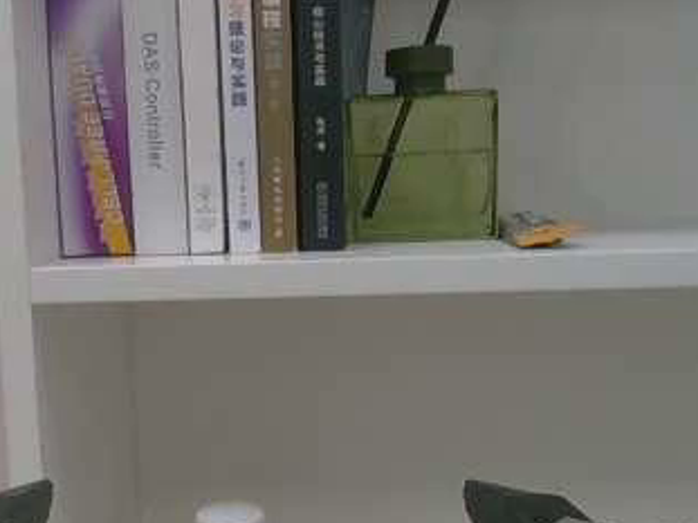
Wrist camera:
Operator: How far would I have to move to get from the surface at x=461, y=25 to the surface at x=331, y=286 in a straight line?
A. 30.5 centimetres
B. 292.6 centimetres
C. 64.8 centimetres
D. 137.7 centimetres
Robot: A
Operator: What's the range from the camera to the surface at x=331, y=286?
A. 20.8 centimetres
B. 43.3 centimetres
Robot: B
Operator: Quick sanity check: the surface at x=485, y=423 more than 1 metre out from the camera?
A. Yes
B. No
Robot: B
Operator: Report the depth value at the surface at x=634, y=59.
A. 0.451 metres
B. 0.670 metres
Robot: B
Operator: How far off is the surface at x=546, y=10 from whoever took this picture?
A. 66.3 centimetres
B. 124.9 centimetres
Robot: A
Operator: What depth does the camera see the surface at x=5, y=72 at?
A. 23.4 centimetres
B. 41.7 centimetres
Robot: B
